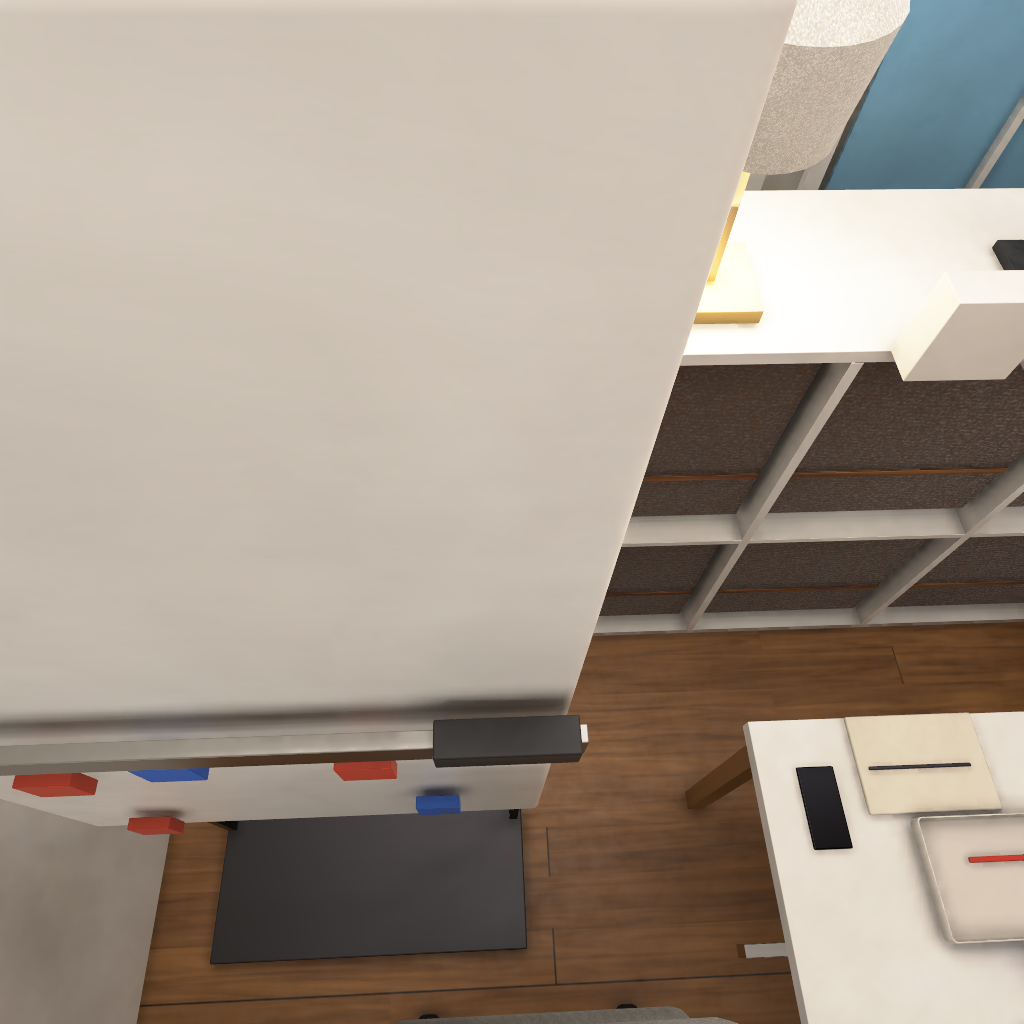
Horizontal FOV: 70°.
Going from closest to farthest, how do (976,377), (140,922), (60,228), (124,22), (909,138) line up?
(124,22)
(60,228)
(976,377)
(140,922)
(909,138)

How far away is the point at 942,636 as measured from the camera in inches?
98.36

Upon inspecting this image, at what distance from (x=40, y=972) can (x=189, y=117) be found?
1849 mm

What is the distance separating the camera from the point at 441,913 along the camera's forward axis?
79.84 inches

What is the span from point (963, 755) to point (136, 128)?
1830 millimetres

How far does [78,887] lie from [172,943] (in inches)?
20.26

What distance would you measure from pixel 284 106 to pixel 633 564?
1.965 metres

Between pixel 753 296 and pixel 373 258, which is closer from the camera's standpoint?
pixel 373 258

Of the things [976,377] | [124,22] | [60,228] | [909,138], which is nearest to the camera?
[124,22]

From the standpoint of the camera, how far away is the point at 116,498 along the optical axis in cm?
40.3

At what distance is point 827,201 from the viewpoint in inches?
58.86

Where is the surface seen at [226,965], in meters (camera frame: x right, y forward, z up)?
(-0.770, 1.982, -1.223)

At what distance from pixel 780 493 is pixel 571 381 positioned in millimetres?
1602

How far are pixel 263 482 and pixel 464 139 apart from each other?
22.7cm

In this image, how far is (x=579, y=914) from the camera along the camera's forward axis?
2060mm

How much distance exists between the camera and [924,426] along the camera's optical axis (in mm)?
1584

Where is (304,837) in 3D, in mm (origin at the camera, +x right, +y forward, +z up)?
(-598, 2117, -938)

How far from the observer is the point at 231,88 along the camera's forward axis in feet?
0.702

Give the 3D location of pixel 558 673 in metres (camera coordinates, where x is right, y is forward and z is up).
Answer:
(0.045, 0.706, -0.155)

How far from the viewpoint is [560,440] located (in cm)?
37.3

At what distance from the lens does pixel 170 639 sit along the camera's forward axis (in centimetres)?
58.8

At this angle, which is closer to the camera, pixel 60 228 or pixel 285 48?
pixel 285 48

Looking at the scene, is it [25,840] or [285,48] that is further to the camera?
[25,840]
